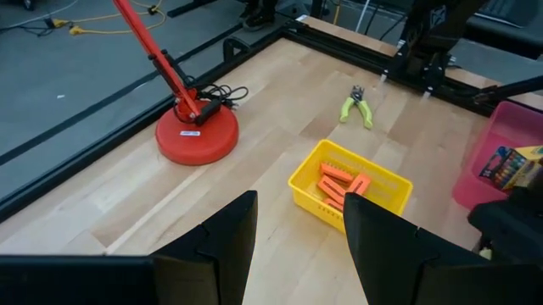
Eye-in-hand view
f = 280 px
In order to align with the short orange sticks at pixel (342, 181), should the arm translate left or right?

right

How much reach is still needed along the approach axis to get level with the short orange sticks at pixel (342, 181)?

roughly 12.5 inches

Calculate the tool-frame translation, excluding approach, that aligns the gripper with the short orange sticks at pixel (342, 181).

4.0 inches to the right / 5.6 inches down

